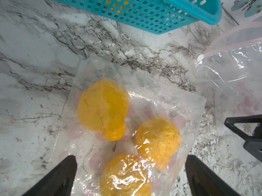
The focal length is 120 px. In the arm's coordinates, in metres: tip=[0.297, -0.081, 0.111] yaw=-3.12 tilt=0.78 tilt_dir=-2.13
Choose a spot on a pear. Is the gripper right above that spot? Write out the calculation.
Pear: at (126, 175)
Where the gripper would land: (98, 138)
Error right in the image ≈ 0.028 m
Error up in the image ≈ -0.042 m
Image right, in the arm's axes = (cos(yaw), sin(yaw)) = (cos(-3.12), sin(-3.12)) = (-1.000, -0.022)
Image up, in the arm's axes = (-sin(yaw), cos(yaw)) = (0.022, -1.000)
Move = error right × image right + error up × image up = 0.028 × (-1.000, -0.022) + (-0.042) × (0.022, -1.000) = (-0.029, 0.041) m
Target = tip + move = (0.297, -0.081) + (-0.029, 0.041) = (0.268, -0.040) m
Distance to move = √((-0.029)² + 0.041²) = 0.050 m
Lined up (within 0.02 m)? 0.050 ≥ 0.02, so no
